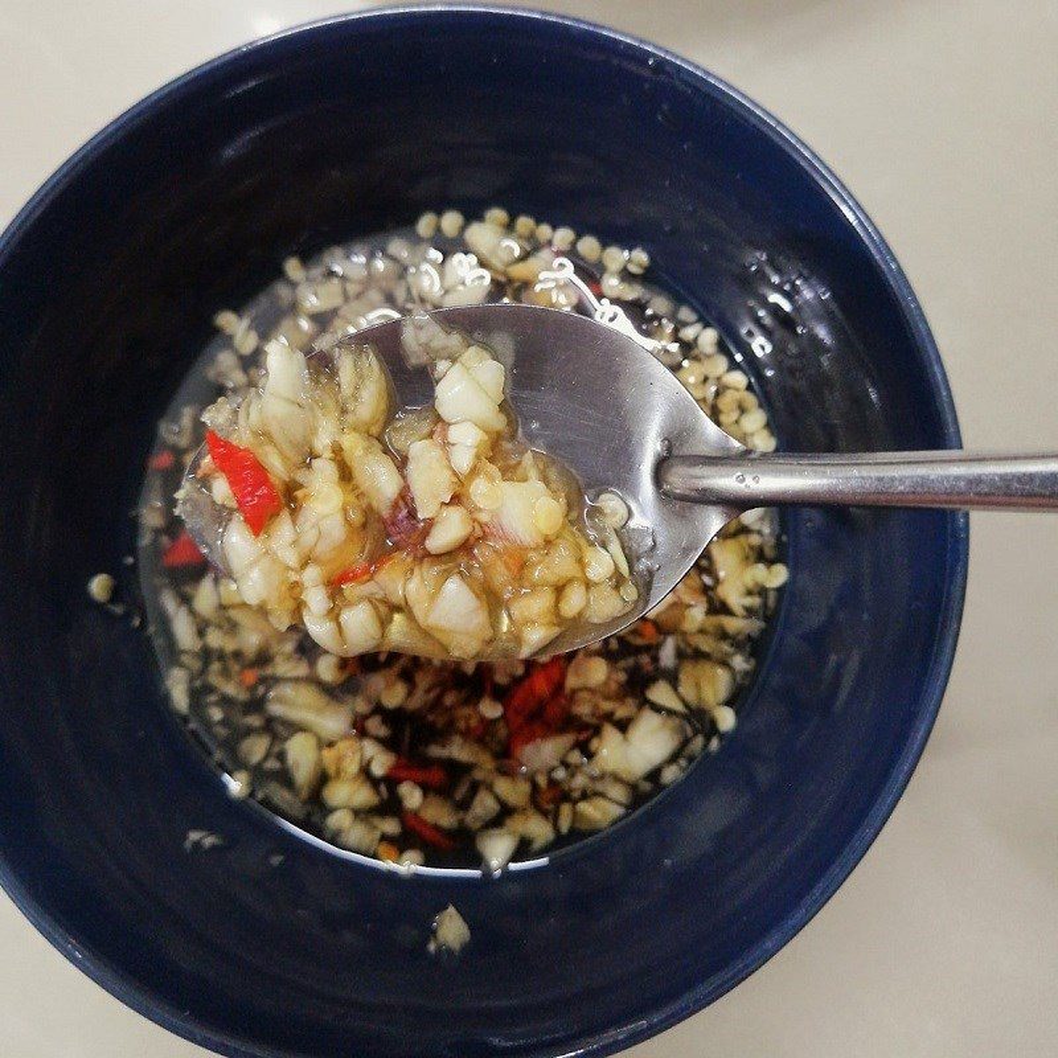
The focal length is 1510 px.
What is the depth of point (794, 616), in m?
0.194
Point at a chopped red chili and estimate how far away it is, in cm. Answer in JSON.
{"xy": [246, 482], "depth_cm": 17.1}
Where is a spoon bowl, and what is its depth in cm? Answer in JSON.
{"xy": [569, 423], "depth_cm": 17.9}
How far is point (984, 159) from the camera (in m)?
0.201
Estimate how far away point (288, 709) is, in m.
0.196
